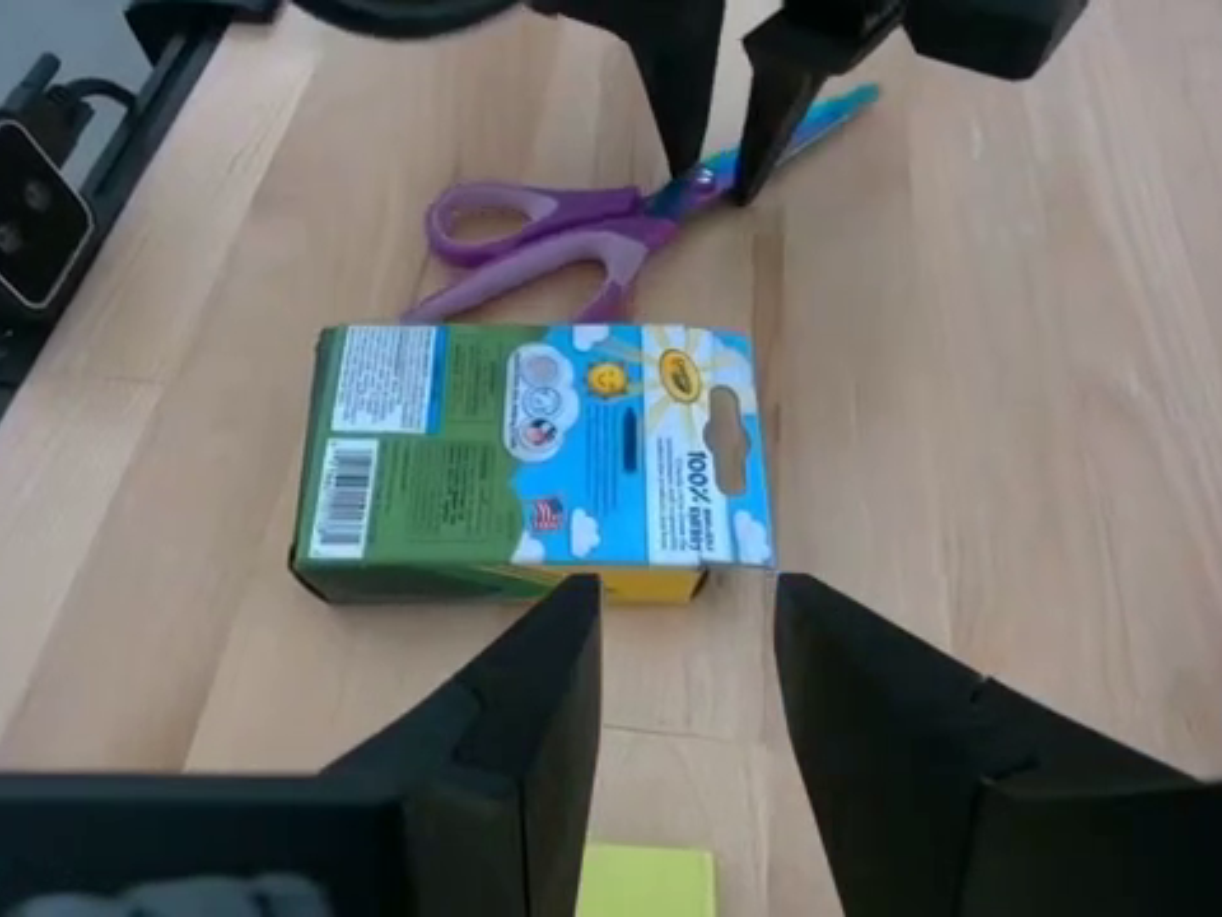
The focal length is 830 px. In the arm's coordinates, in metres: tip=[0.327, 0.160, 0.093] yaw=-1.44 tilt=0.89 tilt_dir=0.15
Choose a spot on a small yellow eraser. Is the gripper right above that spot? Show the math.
Small yellow eraser: pixel (640, 880)
Going straight down, the gripper lands at: (660, 761)
Offset right in the image: about -0.005 m
Offset up in the image: about -0.026 m
Image right, in the arm's axes = (cos(yaw), sin(yaw)) = (cos(-1.44), sin(-1.44)) = (0.130, -0.991)
Image up, in the arm's axes = (-sin(yaw), cos(yaw)) = (0.991, 0.130)
Move = offset right * image right + offset up * image up = -0.005 * (0.130, -0.991) + (-0.026) * (0.991, 0.130) = (-0.026, 0.002) m
Goal = tip + move = (0.327, 0.160) + (-0.026, 0.002) = (0.301, 0.162) m
Length of the move = sqrt((-0.026)^2 + 0.002^2) = 0.026 m
Lined up (within 0.02 m)? 0.026 >= 0.02, so no
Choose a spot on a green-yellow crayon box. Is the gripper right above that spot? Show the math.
Green-yellow crayon box: pixel (515, 457)
Going straight down, the gripper lands at: (660, 761)
Offset right in the image: about -0.035 m
Offset up in the image: about 0.068 m
Image right, in the arm's axes = (cos(yaw), sin(yaw)) = (cos(-1.44), sin(-1.44)) = (0.130, -0.991)
Image up, in the arm's axes = (-sin(yaw), cos(yaw)) = (0.991, 0.130)
Move = offset right * image right + offset up * image up = -0.035 * (0.130, -0.991) + 0.068 * (0.991, 0.130) = (0.063, 0.044) m
Goal = tip + move = (0.327, 0.160) + (0.063, 0.044) = (0.390, 0.204) m
Length of the move = sqrt(0.063^2 + 0.044^2) = 0.077 m
Lined up (within 0.02 m)? 0.077 >= 0.02, so no
